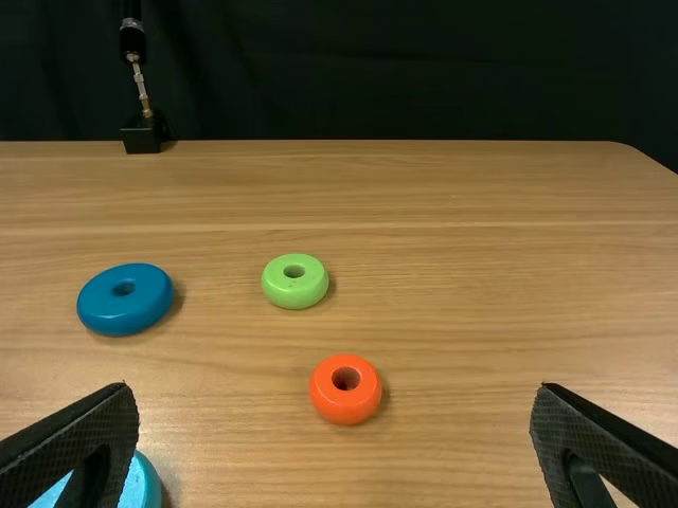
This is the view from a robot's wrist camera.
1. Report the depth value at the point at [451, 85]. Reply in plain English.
I'd estimate 65.7 cm.
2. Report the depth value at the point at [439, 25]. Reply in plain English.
I'd estimate 61.0 cm.
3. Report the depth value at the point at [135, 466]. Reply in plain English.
I'd estimate 20.2 cm.
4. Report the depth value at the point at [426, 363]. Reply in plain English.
I'd estimate 28.0 cm.
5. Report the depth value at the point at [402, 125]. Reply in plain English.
I'd estimate 69.8 cm.
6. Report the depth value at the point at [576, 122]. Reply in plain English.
I'd estimate 67.8 cm.
